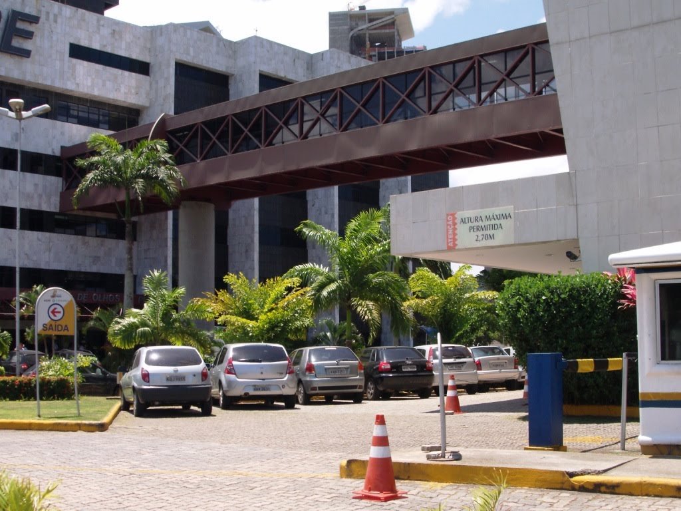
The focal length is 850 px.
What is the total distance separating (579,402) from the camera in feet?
50.9

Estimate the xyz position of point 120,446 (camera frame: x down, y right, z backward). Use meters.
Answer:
(2.73, -3.16, -12.23)

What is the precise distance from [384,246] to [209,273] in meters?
10.3

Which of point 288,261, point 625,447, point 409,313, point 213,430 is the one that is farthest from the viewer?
point 288,261

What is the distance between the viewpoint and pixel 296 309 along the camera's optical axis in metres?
30.9

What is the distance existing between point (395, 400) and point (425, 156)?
896cm

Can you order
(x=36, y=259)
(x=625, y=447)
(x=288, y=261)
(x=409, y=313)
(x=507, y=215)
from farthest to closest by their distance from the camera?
1. (x=288, y=261)
2. (x=36, y=259)
3. (x=409, y=313)
4. (x=507, y=215)
5. (x=625, y=447)

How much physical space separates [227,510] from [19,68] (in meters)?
39.9

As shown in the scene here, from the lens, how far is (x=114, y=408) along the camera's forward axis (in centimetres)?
1856

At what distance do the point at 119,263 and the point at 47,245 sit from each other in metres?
4.46

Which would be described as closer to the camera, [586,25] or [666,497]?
[666,497]

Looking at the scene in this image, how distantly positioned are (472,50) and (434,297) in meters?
18.0

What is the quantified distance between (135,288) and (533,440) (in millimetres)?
39807

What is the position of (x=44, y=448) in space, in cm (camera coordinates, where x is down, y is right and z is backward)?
(270, -413, -1192)

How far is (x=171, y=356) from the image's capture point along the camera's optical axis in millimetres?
18562

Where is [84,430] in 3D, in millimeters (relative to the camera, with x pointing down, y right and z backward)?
(3048, -4476, -14906)

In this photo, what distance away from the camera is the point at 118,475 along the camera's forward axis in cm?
925

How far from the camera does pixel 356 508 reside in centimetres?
722

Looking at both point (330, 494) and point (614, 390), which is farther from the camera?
point (614, 390)

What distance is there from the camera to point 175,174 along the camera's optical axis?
35.1 m

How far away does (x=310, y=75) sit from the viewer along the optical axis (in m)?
54.8

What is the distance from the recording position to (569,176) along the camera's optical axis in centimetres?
1731

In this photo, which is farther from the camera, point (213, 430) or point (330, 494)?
point (213, 430)
